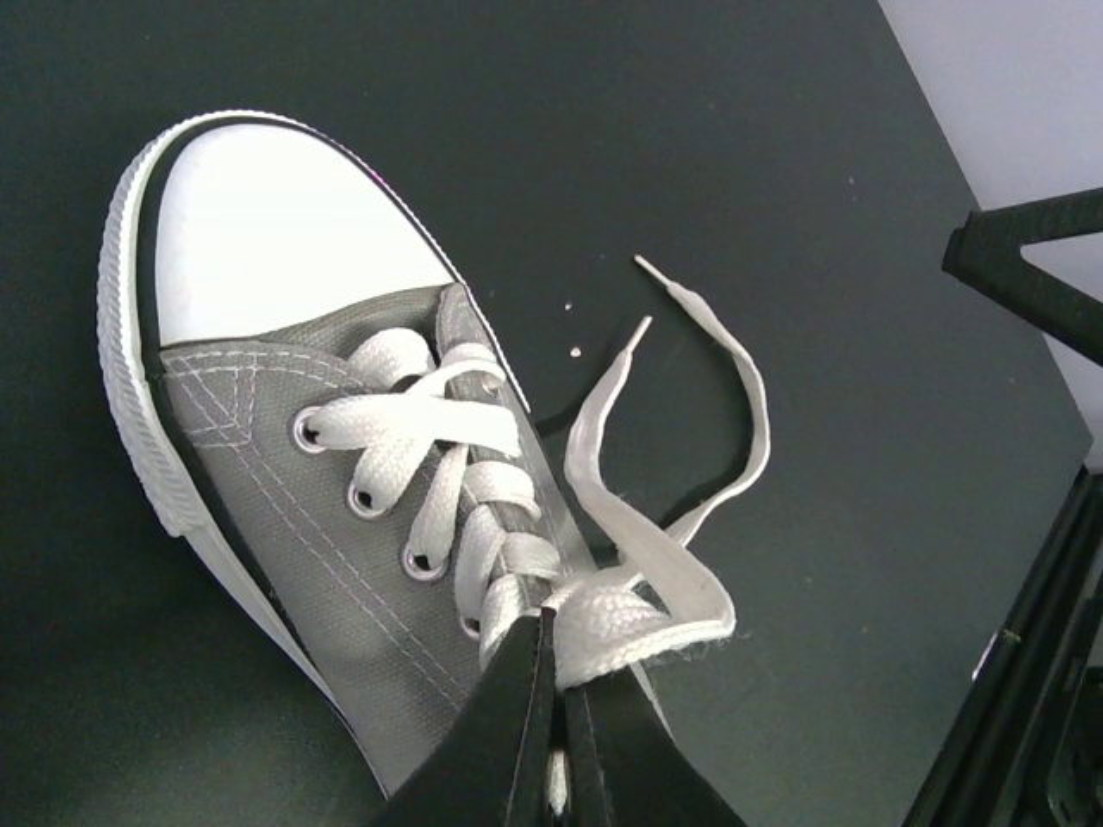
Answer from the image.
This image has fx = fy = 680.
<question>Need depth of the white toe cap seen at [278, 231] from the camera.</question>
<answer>The white toe cap seen at [278, 231] has a depth from the camera of 14.2 cm.</answer>
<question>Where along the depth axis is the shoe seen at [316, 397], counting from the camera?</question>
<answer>Judging by eye, the shoe seen at [316, 397] is 12.9 cm from the camera.</answer>
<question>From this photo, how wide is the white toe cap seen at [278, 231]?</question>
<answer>For the white toe cap seen at [278, 231], the width is 5.5 cm.</answer>
